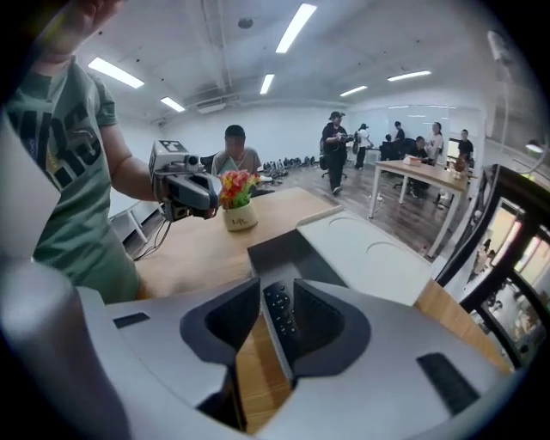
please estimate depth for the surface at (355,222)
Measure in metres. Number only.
0.274

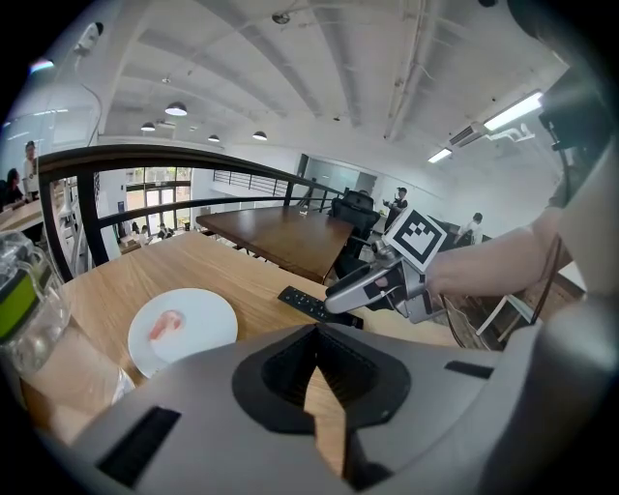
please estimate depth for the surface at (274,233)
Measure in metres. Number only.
0.576

